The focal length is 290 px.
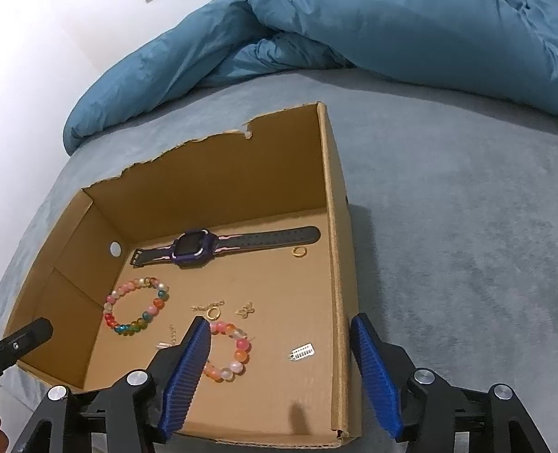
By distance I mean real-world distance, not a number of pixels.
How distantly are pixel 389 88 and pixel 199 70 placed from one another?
0.458 m

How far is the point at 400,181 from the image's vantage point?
0.275 meters

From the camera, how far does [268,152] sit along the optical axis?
0.796 ft

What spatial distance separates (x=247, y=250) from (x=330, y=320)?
112 mm

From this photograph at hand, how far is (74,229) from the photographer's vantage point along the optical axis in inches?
10.61

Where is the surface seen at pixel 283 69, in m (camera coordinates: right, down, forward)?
(0.009, -0.359, 0.579)

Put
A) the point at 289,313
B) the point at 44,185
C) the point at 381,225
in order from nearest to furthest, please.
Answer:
1. the point at 289,313
2. the point at 381,225
3. the point at 44,185

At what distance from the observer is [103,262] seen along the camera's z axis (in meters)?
0.304

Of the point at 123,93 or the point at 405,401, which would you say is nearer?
the point at 405,401

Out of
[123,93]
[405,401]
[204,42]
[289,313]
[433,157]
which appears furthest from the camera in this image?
[123,93]

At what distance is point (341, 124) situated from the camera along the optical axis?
0.375 m

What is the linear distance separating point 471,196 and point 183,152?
0.280m

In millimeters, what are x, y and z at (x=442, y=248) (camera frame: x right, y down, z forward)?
(139, 16, 214)

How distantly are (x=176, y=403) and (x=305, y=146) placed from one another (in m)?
0.212

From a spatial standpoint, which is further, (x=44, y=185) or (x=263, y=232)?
(x=44, y=185)

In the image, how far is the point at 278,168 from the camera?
254 mm

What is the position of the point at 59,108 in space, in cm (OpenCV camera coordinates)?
(-143.0, -82.3, 134.6)

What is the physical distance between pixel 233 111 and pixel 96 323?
439mm

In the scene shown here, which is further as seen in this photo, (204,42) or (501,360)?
(204,42)

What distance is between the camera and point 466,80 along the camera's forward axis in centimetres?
30.0

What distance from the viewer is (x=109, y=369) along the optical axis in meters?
0.232

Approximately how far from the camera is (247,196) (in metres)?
0.280

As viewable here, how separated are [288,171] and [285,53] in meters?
0.434
